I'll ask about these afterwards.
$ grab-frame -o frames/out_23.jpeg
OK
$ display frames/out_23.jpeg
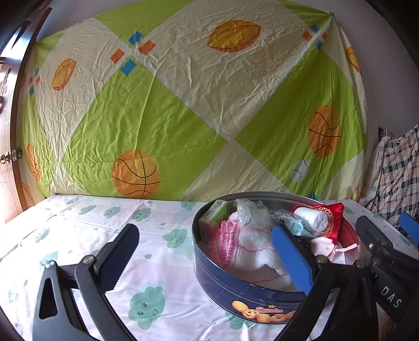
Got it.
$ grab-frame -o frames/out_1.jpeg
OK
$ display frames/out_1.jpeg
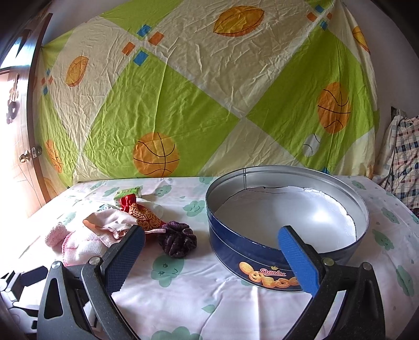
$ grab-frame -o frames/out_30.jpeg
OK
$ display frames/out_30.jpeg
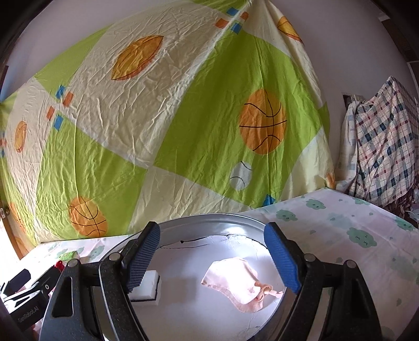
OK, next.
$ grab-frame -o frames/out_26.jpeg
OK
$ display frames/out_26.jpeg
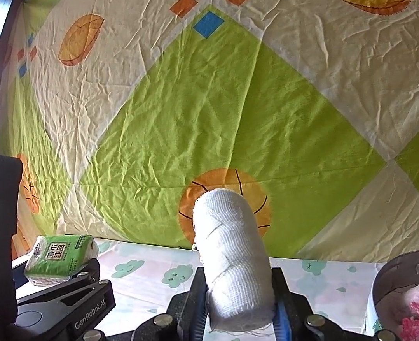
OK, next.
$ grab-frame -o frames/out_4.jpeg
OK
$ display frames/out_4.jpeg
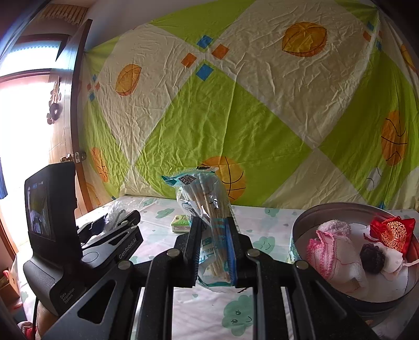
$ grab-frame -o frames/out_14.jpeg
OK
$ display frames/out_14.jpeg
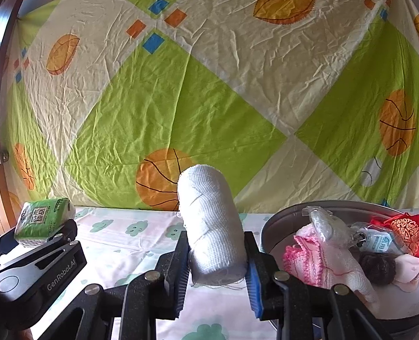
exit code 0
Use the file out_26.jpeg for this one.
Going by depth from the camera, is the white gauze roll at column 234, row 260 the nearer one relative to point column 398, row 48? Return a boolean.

True

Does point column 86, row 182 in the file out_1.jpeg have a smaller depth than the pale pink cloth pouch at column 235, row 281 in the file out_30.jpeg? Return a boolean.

False

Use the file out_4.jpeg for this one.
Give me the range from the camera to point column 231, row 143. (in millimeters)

385

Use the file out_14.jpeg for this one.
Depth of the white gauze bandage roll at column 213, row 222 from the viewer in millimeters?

104

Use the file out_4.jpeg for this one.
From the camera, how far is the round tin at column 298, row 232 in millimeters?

265

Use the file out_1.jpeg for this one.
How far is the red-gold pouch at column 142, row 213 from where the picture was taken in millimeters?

254

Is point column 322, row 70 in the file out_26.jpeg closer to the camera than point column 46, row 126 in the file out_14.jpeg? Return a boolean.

True

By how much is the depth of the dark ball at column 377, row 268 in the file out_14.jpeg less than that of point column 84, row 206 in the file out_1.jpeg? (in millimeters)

193

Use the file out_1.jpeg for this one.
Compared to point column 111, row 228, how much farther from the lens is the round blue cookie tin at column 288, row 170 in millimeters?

142

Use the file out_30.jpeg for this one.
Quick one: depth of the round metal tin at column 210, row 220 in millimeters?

303

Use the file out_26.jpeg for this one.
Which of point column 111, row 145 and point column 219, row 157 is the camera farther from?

point column 111, row 145

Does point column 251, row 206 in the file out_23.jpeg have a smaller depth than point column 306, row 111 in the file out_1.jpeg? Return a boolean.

True

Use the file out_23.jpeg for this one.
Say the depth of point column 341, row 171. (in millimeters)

388

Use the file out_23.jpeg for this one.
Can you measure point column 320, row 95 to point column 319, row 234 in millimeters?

396

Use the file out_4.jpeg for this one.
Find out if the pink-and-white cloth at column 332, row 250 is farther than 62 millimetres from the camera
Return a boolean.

True

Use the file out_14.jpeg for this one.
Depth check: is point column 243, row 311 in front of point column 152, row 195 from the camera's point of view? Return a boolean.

True

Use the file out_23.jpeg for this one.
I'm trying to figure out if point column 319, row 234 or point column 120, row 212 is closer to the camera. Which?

point column 319, row 234

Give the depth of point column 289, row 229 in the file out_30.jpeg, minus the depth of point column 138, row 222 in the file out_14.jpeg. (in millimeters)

-133

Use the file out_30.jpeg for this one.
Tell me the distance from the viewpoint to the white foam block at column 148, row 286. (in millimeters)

175

